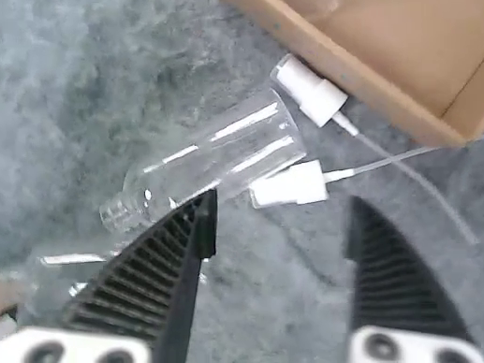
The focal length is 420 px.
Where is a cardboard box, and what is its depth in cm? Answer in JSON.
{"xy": [442, 26], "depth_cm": 25.3}
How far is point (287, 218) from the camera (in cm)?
24.8
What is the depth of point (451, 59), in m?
0.251
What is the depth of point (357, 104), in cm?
24.6
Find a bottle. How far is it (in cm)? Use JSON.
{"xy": [249, 143], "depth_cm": 25.1}
